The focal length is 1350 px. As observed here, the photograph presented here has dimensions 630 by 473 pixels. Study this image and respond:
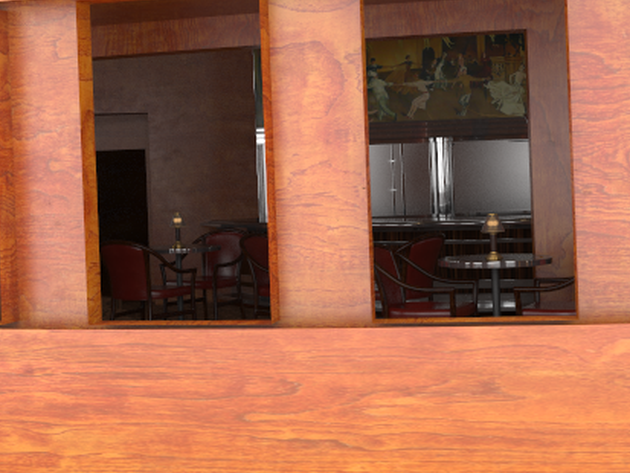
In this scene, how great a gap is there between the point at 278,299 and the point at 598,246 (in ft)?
4.49

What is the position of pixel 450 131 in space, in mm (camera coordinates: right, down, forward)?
(1748, -1356, 17612)

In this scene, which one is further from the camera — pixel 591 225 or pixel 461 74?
pixel 461 74

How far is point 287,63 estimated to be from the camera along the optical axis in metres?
5.85

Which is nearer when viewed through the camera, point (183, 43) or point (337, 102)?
point (337, 102)

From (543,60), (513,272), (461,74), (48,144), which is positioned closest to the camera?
(48,144)

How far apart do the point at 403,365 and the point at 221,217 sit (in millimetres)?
11766

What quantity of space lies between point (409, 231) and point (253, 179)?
310 cm

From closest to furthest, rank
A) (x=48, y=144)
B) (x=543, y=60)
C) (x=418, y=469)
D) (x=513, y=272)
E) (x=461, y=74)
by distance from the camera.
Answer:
1. (x=418, y=469)
2. (x=48, y=144)
3. (x=543, y=60)
4. (x=513, y=272)
5. (x=461, y=74)

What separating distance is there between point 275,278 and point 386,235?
933cm

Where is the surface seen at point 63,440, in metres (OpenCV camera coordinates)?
(-1.11, 0.90, 5.95)

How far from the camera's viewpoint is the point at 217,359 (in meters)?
5.77

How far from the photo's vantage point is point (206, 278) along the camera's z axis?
34.5 ft

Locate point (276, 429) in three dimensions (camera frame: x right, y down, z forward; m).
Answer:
(-0.16, 0.81, 5.73)

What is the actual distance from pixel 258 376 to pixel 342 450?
1.52ft

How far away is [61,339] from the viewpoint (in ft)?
19.4

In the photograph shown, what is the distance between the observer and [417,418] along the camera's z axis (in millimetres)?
5635

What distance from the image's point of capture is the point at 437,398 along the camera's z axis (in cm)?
562

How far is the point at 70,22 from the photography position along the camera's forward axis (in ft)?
19.9

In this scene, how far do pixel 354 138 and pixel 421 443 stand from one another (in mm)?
1309

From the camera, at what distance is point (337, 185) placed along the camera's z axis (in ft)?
19.2

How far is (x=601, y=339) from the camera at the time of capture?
5525mm

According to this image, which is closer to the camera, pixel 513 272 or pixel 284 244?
pixel 284 244
